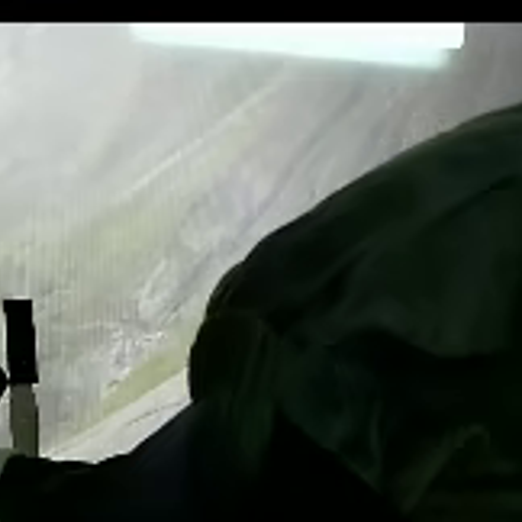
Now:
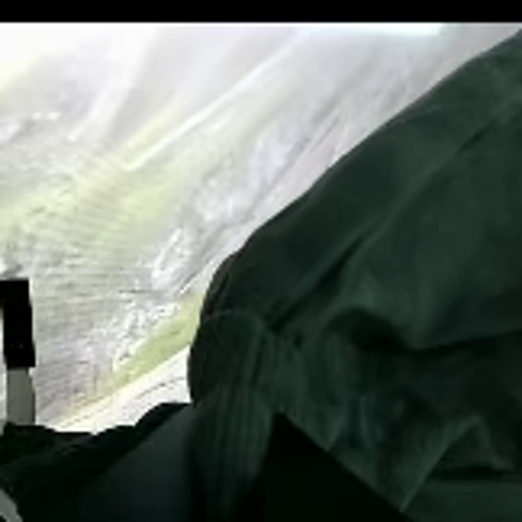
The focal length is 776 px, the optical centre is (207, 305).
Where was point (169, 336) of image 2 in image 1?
[155, 365]
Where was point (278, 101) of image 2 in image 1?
[262, 136]
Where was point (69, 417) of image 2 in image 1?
[59, 445]
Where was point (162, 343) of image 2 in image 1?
[149, 371]
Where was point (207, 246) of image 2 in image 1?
[193, 276]
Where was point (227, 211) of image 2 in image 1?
[212, 242]
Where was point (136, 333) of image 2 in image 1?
[124, 361]
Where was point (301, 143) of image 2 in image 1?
[285, 176]
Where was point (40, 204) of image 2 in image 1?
[29, 236]
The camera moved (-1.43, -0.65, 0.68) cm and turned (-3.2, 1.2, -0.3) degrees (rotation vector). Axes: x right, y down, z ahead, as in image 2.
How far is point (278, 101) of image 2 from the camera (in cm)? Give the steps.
Same point in image 1: (262, 136)
Lens distortion: small
Without the rotation = (262, 136) rotated by (3.2, -1.2, 0.3) degrees = (247, 90)
Disparity in x = 247 - 278 = -31 px
Pixels from centre = 247 - 207 = 40 px
Depth = (focal length * move right - pixels from centre * move ahead) / disparity = (776 * (-1.43) - 40 * 0.68) / (-31) = (-1109.68 - 27.2) / (-31) = -1136.88 / (-31) = 36.7 cm
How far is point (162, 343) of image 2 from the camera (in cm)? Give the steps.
Same point in image 1: (149, 371)
Lens distortion: small
Without the rotation = (149, 371) rotated by (3.2, -1.2, 0.3) degrees = (133, 327)
Disparity in x = 133 - 162 = -29 px
Pixels from centre = 133 - 207 = -74 px
Depth = (focal length * move right - pixels from centre * move ahead) / disparity = (776 * (-1.43) - (-74) * 0.68) / (-29) = (-1109.68 - (-50.32)) / (-29) = -1059.36 / (-29) = 36.5 cm
